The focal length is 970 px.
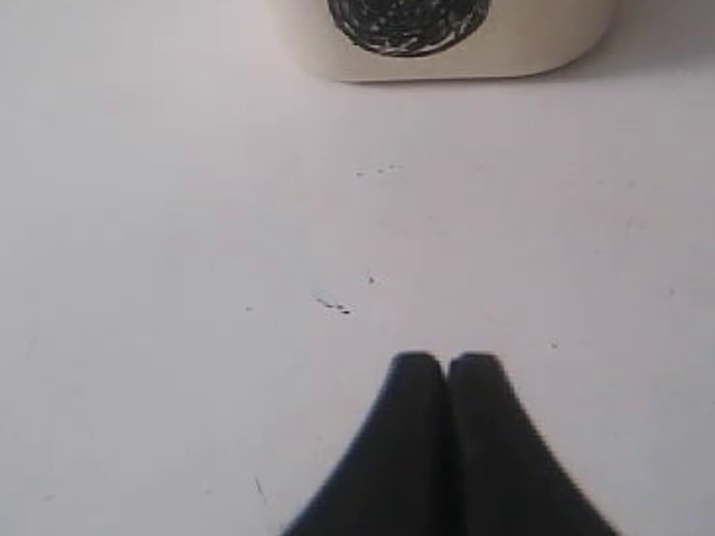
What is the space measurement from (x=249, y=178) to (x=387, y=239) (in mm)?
73

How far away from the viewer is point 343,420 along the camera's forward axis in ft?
0.988

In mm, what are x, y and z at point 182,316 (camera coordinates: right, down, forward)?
(-60, 16, 345)

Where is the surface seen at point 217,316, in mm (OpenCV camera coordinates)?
(-48, 16, 342)

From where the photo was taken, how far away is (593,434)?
0.282 m

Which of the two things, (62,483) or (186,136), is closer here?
(62,483)

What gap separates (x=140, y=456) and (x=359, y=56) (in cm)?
19.3

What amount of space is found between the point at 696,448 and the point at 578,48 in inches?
7.77

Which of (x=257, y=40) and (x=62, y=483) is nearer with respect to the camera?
(x=62, y=483)

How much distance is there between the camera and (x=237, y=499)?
28.8 cm

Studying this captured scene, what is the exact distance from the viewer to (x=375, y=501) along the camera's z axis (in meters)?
0.085

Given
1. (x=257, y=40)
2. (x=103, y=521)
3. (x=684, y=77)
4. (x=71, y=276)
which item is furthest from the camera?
(x=257, y=40)

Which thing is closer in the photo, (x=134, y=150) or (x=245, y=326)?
(x=245, y=326)

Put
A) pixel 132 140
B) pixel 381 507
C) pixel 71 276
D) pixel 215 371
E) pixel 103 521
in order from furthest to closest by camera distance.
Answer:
pixel 132 140 → pixel 71 276 → pixel 215 371 → pixel 103 521 → pixel 381 507

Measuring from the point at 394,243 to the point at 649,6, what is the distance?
18.9cm

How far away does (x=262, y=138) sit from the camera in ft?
1.359

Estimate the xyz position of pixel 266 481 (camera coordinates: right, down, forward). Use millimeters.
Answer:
(-26, 61, 290)

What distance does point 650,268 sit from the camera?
0.324 m

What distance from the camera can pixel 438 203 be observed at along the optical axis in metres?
0.366

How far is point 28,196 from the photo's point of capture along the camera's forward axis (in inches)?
16.20

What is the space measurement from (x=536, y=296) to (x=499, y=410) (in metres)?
0.227

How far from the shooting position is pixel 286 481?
0.289 metres

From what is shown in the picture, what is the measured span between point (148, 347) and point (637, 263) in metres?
0.168
